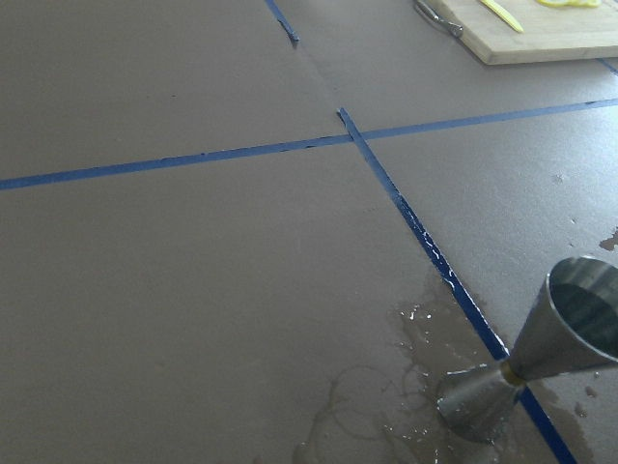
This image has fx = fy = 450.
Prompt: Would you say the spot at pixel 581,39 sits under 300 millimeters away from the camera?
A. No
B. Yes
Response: A.

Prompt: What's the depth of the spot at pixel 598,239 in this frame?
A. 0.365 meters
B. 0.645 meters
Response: A.

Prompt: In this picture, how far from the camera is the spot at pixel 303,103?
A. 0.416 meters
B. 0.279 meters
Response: A.

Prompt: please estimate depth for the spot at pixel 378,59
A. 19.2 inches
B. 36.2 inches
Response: A.

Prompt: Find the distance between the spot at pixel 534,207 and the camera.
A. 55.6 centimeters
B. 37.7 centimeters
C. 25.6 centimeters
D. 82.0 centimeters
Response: B.

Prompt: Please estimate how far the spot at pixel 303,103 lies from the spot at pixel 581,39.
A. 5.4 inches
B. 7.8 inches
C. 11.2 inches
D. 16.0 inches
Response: D.

